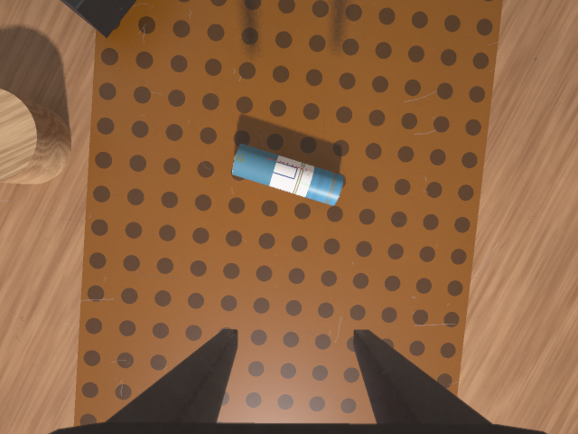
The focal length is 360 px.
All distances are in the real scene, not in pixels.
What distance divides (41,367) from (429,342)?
272mm

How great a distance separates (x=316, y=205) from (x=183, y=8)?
15.7 centimetres

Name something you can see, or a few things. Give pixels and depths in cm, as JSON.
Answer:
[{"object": "battery", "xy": [287, 174], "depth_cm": 22.5}, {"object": "cylinder", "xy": [31, 141], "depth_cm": 20.4}]

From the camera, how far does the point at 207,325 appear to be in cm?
24.9

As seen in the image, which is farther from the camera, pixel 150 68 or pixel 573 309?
pixel 573 309

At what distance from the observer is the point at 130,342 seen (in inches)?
9.76

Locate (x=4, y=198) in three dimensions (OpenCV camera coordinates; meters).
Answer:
(-0.190, -0.012, 0.239)

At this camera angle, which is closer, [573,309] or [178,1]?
[178,1]

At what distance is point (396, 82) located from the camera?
245 mm

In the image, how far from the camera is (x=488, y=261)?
25.5 centimetres

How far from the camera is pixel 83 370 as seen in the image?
248 mm

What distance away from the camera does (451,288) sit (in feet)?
0.84

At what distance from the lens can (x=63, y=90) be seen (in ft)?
0.78

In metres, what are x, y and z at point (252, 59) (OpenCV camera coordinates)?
(-0.025, -0.106, 0.240)

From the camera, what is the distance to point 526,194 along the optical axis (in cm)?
25.4

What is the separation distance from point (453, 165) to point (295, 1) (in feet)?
0.51

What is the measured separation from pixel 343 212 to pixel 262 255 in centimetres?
6.4
